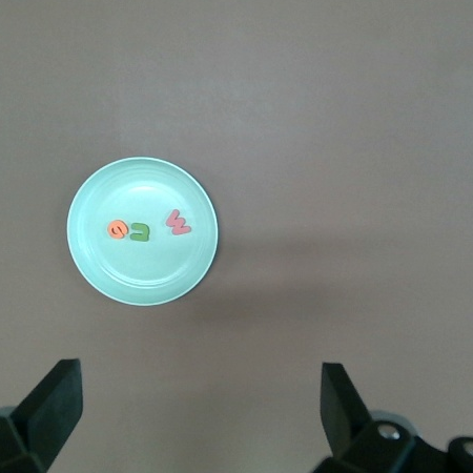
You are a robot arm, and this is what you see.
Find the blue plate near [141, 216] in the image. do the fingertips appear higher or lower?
lower
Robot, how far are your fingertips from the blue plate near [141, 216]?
approximately 40.8 centimetres
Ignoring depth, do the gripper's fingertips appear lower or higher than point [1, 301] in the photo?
lower
